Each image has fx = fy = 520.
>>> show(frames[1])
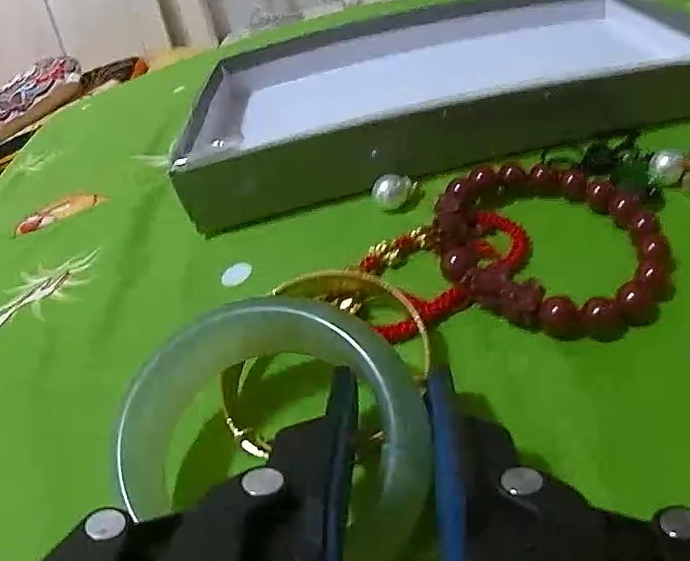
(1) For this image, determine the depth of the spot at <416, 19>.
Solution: ~31.9 centimeters.
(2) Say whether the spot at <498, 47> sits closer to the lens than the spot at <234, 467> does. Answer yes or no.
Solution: No.
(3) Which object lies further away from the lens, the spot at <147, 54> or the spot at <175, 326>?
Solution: The spot at <147, 54>.
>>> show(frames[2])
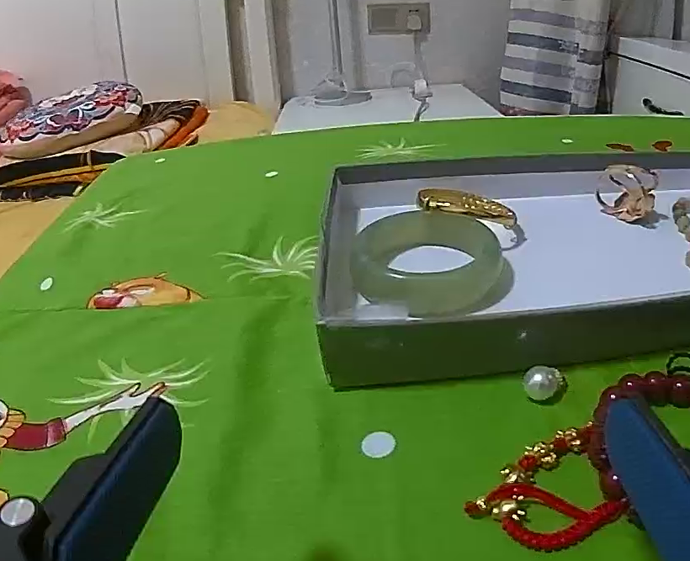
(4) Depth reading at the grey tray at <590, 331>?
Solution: ~19.0 centimeters.
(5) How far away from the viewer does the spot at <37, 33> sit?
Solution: ~122.4 centimeters.
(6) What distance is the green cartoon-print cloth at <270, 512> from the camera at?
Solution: ~16.1 centimeters.
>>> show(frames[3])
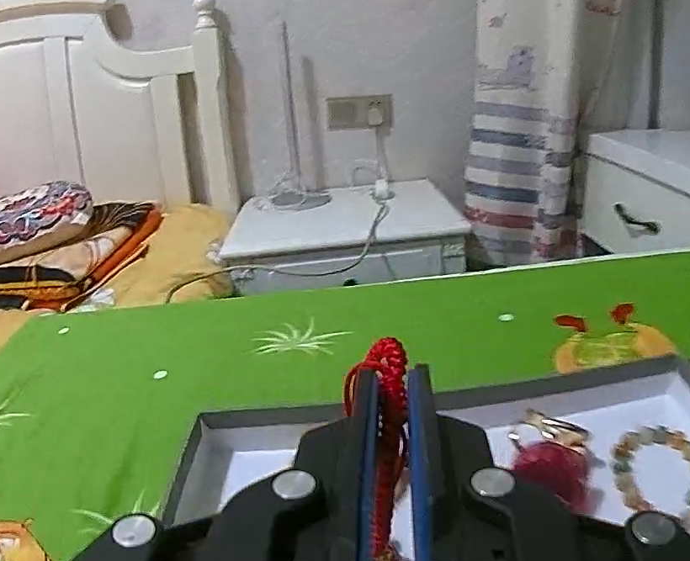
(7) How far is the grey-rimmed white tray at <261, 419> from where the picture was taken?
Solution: ~27.9 centimeters.
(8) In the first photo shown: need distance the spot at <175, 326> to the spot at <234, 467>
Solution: ~6.6 centimeters.
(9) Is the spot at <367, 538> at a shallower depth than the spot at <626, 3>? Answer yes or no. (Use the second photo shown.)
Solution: Yes.
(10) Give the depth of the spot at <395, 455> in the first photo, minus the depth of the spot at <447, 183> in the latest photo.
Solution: -131.8 centimeters.
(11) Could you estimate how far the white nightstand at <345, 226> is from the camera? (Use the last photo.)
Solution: ~111.8 centimeters.
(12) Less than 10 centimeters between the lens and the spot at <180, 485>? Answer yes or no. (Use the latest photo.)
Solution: No.
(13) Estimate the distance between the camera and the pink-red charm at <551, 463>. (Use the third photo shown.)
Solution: ~20.6 centimeters.
